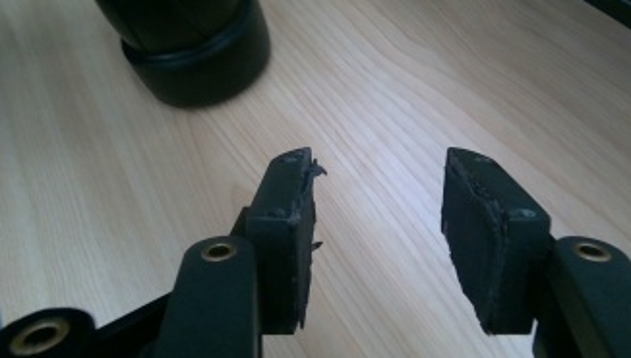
[INFO] point column 59, row 124 depth: 26.5 cm
[INFO] estimated depth of point column 151, row 18: 19.9 cm
[INFO] depth at point column 138, row 223: 22.2 cm
